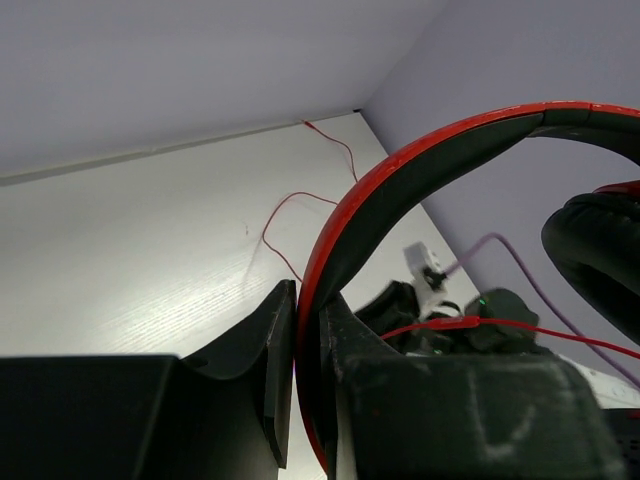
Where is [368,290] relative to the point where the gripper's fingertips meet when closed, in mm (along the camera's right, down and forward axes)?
(95, 71, 617)

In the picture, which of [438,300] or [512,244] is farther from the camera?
[512,244]

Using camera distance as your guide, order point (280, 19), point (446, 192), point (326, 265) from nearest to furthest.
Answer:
point (326, 265), point (280, 19), point (446, 192)

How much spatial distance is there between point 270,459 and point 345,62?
80.4 cm

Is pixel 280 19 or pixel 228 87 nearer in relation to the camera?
pixel 280 19

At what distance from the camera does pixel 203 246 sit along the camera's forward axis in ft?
2.112

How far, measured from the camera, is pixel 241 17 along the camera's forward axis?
532 mm

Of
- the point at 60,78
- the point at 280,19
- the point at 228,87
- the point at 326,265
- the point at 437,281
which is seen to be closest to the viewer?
the point at 326,265

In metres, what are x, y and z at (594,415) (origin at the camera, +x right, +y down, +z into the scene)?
(0.022, 0.014, 0.032)

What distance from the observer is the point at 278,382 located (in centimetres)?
8.1

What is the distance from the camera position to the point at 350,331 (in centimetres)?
9.4

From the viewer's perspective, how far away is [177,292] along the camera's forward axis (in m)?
0.592

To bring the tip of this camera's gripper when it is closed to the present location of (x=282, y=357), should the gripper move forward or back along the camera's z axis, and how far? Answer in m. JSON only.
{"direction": "back", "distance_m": 0.057}

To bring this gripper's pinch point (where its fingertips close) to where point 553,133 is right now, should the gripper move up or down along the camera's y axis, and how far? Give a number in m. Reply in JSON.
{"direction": "up", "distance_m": 0.053}

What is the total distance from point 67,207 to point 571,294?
0.918 metres

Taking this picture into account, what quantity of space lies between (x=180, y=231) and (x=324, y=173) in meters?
0.341

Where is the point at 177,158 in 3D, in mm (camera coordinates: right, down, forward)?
(-257, -154, 690)

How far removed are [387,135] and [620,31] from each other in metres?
0.487

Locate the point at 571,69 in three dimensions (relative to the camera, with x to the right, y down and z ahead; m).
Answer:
(0.422, -0.299, 0.657)

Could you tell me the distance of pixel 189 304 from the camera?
594 millimetres

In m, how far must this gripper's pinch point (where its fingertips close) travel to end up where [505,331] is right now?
0.346

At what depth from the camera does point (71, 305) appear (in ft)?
1.701

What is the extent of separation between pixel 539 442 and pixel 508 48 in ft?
2.785

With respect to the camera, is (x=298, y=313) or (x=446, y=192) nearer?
(x=298, y=313)

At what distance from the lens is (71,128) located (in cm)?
54.2

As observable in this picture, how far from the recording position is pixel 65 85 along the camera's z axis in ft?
1.559

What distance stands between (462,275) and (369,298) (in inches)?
11.57
